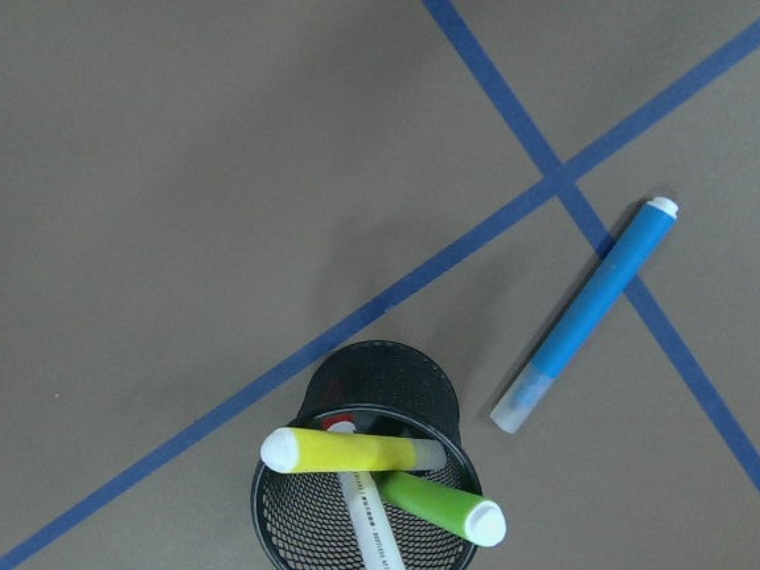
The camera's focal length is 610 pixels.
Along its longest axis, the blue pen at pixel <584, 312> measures 13cm.
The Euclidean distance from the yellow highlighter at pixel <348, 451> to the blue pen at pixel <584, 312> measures 14cm.
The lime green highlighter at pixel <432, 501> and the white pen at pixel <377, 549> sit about 3cm from each other.
